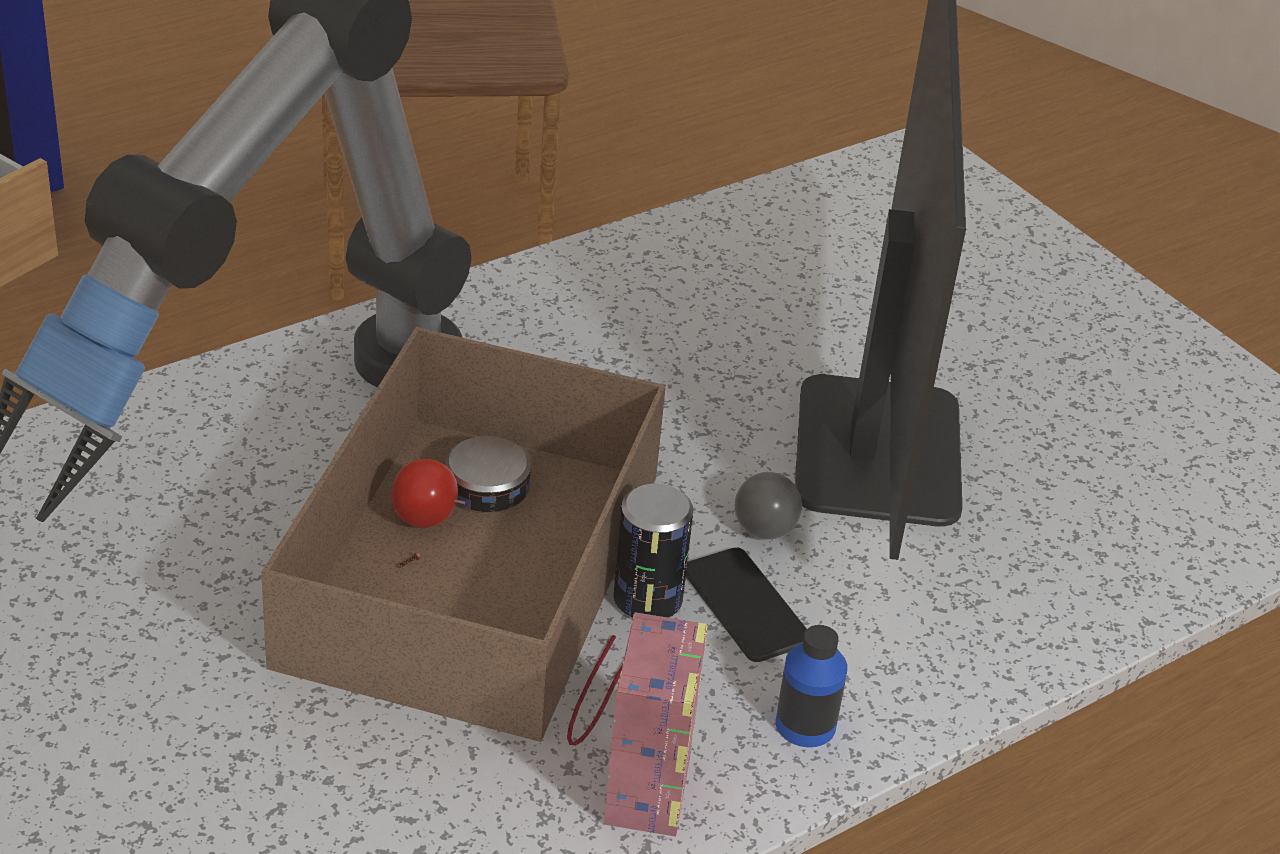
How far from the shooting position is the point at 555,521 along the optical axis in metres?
2.091

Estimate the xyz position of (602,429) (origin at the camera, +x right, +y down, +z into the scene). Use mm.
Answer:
(-38, 3, 2132)

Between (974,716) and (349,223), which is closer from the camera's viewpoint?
(974,716)

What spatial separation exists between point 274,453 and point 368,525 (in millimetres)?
147

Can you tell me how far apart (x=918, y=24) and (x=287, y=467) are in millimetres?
3104

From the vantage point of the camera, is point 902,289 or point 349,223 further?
point 349,223

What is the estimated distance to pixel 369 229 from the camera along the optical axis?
2.119m

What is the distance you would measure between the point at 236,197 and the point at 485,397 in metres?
2.141

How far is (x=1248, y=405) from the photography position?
2324mm

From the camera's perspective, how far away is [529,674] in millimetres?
1822

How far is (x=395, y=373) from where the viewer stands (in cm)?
207.5

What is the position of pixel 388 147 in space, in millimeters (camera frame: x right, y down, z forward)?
(-239, -266, 2019)

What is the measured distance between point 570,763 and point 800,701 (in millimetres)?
208

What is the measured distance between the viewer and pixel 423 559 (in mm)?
2035

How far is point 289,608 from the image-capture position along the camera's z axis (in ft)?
6.088

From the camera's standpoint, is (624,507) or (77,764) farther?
(624,507)

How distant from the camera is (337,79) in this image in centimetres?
194.4

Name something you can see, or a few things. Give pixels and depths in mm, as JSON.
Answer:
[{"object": "monitor", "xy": [901, 331], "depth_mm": 2066}, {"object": "can", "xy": [653, 550], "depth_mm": 1933}]
